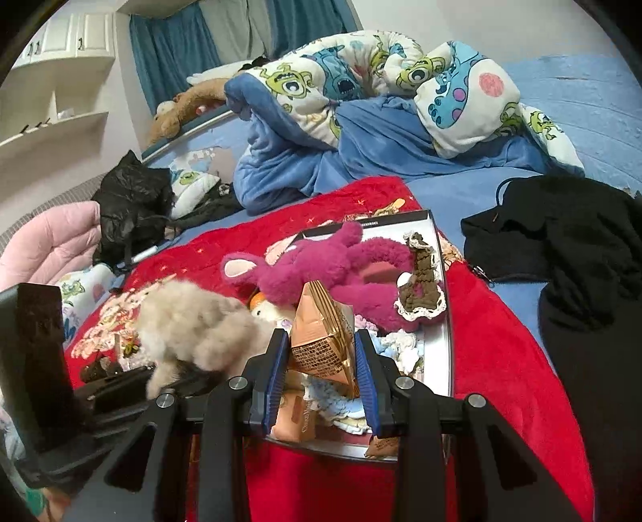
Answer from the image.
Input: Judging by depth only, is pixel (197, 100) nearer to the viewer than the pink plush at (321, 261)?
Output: No.
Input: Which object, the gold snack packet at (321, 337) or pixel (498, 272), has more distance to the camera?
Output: Pixel (498, 272).
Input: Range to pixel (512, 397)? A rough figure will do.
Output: About 116 millimeters.
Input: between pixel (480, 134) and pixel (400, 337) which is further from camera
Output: Pixel (480, 134).
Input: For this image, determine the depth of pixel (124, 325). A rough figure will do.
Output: About 405 millimeters.
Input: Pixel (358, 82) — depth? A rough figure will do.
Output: About 772 millimeters.
